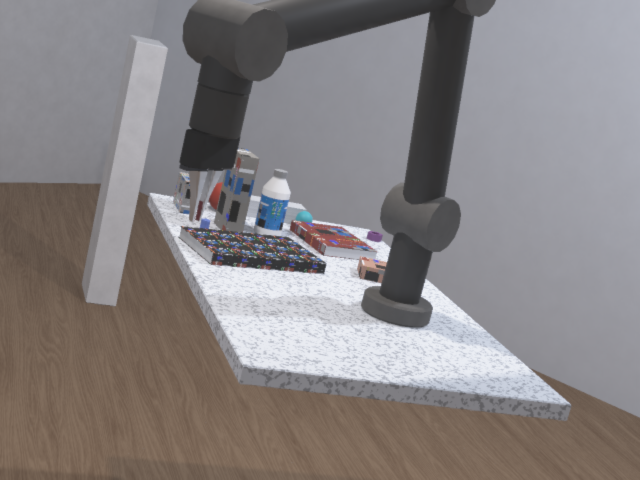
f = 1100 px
Between the spot at [319, 209] and the book at [332, 240], the one that comes first in depth is the book at [332, 240].
Relative to the camera, the spot at [573, 163] sits at a depth of 4.71 m.
Seen from the camera, the spot at [361, 88] lies at a depth of 5.40 m.
